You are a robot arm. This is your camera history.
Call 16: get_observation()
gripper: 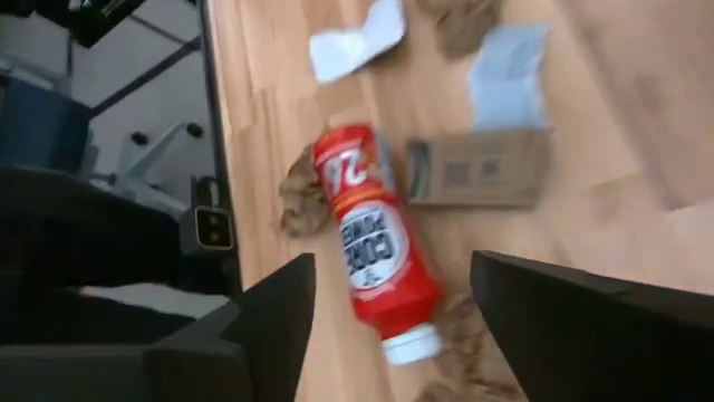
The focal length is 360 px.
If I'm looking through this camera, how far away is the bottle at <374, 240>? 25.3 centimeters.
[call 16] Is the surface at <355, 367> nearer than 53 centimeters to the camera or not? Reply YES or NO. YES.
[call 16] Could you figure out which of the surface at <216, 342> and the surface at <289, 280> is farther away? The surface at <289, 280>.
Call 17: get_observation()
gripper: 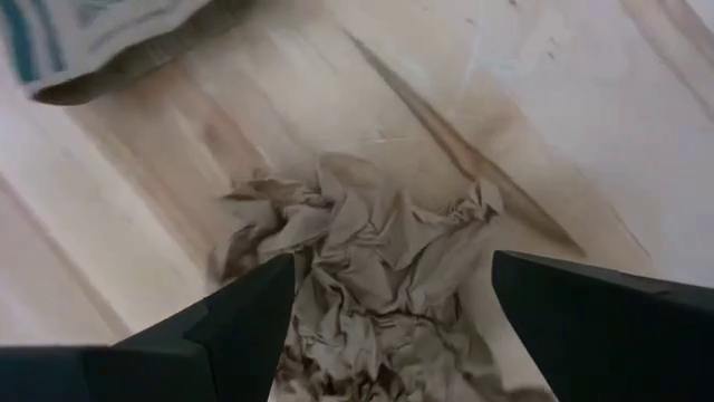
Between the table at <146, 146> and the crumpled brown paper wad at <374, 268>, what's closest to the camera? The crumpled brown paper wad.
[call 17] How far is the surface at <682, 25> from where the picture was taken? 9.2 centimeters.
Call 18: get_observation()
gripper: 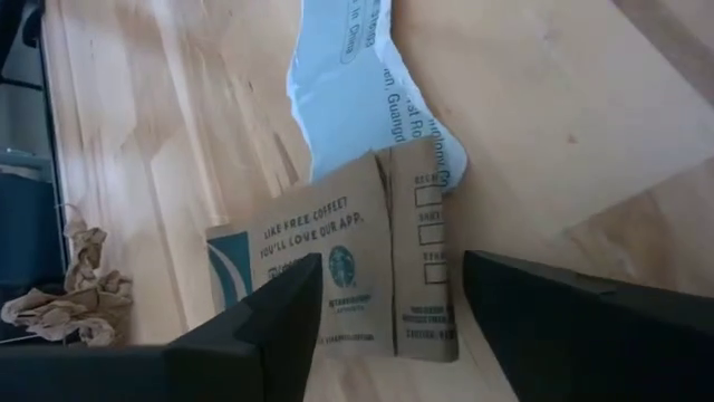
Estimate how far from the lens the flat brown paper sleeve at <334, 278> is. 12.4 centimeters.
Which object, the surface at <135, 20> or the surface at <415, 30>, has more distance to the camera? The surface at <135, 20>.
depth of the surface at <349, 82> 13.9 centimeters.
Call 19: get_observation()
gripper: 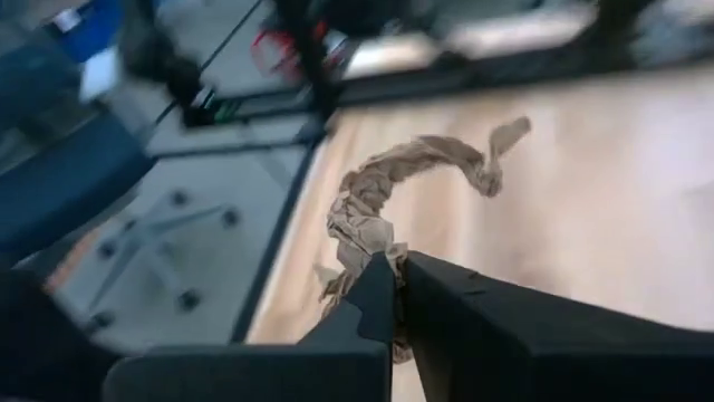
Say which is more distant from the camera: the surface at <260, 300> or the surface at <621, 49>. The surface at <621, 49>.
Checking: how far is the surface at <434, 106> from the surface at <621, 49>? 21.8 centimeters.
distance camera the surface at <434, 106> 47.9 centimeters.
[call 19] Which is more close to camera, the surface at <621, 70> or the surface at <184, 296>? The surface at <621, 70>.
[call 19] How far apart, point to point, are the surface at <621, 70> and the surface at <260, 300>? 47.8 centimeters.
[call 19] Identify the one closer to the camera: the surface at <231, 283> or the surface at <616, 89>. The surface at <616, 89>.
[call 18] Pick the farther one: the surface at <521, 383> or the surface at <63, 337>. The surface at <63, 337>.
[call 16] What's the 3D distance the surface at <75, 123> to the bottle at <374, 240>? 124.8 centimeters.
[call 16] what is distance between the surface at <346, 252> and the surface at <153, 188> 152.8 centimeters.
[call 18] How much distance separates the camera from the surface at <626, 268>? 8.9 centimeters.
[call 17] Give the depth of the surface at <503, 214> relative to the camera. 11.0 centimeters.
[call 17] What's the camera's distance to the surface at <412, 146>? 11.4 centimeters.
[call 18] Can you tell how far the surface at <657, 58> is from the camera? 8.8 centimeters.
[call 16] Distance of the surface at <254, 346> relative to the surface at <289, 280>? 2.1 centimeters.
